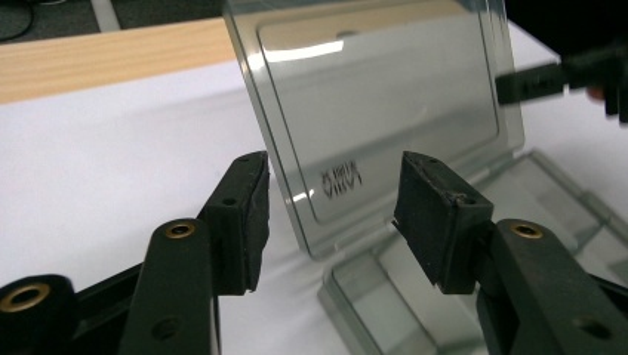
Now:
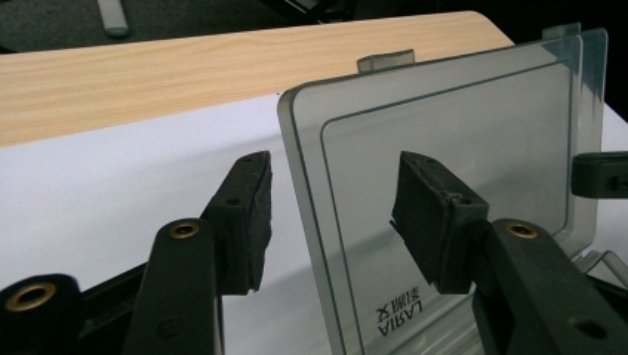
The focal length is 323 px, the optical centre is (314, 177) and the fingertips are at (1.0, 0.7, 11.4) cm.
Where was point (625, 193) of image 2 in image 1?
[536, 93]
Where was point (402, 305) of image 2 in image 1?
[342, 174]
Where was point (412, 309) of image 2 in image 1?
[353, 182]
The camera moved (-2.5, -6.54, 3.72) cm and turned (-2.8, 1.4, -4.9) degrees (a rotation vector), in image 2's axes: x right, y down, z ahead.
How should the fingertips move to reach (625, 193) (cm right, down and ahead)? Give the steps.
Match in image 1: (536, 93)
Lens distortion: small
Without the rotation = (536, 93) rotated by (2.8, -1.4, 4.9) degrees = (534, 96)
Parallax in y = 96 - 193 = -97 px
Pixels from centre = 96 - 177 = -81 px
Depth = (focal length · move down - pixels from centre · move ahead) / parallax = (323 · (-6.54) - (-81) · 3.72) / (-97) = (-2112.42 - (-301.32)) / (-97) = -1811.1 / (-97) = 18.7 cm
Right of the camera ≈ 18.2 cm
Down from the camera ≈ 0.9 cm
From the fingertips = (right, down, depth) - fingertips = (18.2, 0.9, 18.7) - (1.0, 0.7, 11.4) = (17.2, 0.2, 7.3) cm
Would the fingertips close on that exact spot? no
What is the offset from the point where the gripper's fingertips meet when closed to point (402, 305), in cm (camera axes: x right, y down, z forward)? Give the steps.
Match in image 1: (342, 174)
Lens distortion: small
Without the rotation = (342, 174) rotated by (2.8, -1.4, 4.9) degrees = (335, 160)
Parallax in y = 160 - 305 = -145 px
Pixels from centre = 160 - 177 = -17 px
Depth = (focal length · move down - pixels from centre · move ahead) / parallax = (323 · (-6.54) - (-17) · 3.72) / (-145) = (-2112.42 - (-63.24)) / (-145) = -2049.18 / (-145) = 14.1 cm
Right of the camera = (x - centre x) · depth / focal length = (402 - 314) · 14.1 / 323 = 3.8 cm
Down from the camera = (y - centre y) · depth / focal length = (305 - 177) · 14.1 / 323 = 5.6 cm
From the fingertips = (right, down, depth) - fingertips = (3.8, 5.6, 14.1) - (1.0, 0.7, 11.4) = (2.8, 4.9, 2.7) cm
Would the fingertips close on that exact spot? no
